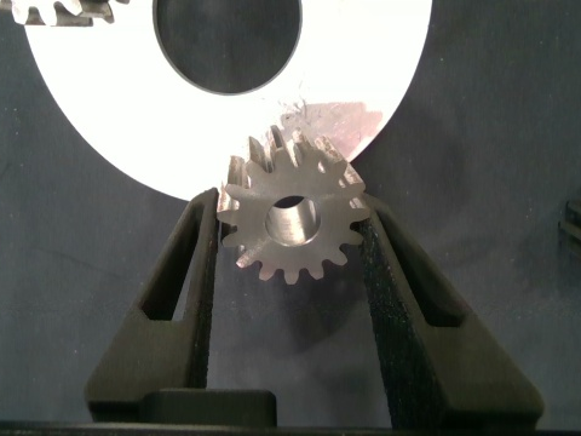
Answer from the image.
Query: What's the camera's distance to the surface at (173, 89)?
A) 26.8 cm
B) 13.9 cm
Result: B
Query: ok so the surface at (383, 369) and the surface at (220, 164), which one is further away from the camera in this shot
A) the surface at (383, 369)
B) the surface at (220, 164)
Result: B
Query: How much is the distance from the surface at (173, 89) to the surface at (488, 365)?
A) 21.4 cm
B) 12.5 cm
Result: B
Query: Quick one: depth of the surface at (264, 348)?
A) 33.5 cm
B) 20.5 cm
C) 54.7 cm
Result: B
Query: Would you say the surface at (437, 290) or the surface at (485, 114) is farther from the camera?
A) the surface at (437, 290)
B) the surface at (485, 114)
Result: B
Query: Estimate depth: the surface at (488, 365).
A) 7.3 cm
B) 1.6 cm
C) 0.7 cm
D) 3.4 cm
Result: A
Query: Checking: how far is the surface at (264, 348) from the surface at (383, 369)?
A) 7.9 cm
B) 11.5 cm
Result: B
